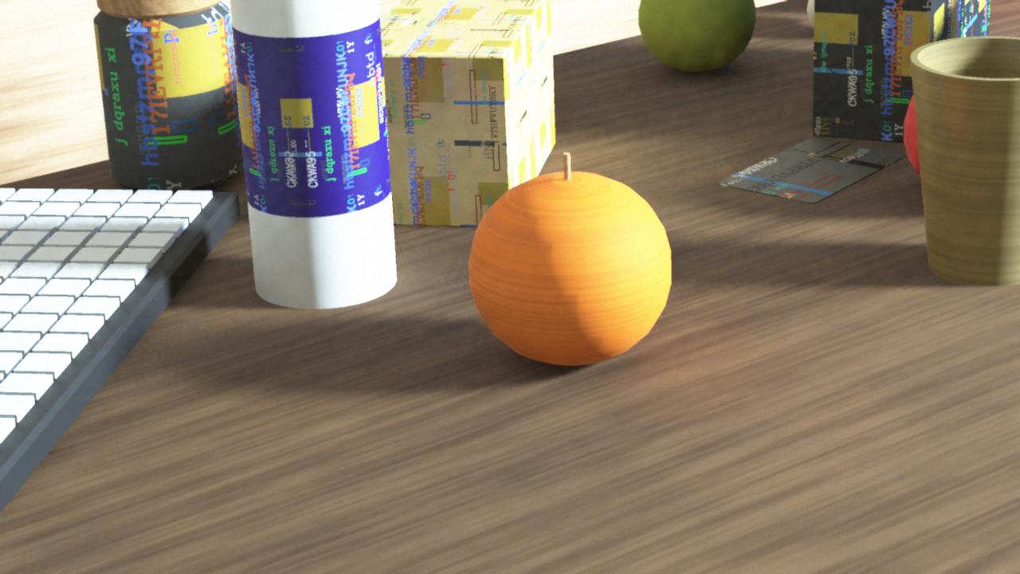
- Does the card at pixel [812, 170] lie beyond 71 centimetres of the camera?
(a) No (b) Yes
- b
- Does the box at pixel [465, 104] lie beyond 200 centimetres of the camera?
(a) Yes (b) No
- b
- Does the spot at [676, 265] lie beyond 60 centimetres of the camera?
(a) No (b) Yes
- b
- Does the spot at [299, 169] lie beyond 200 centimetres of the camera?
(a) Yes (b) No
- b
- Does the spot at [476, 280] lie beyond 40 centimetres of the camera?
(a) No (b) Yes
- b
- Does the spot at [363, 12] lie beyond 40 centimetres of the camera?
(a) No (b) Yes
- b
- camera to the spot at [763, 36] distance pls
(a) 242.6 centimetres (b) 125.0 centimetres
- b
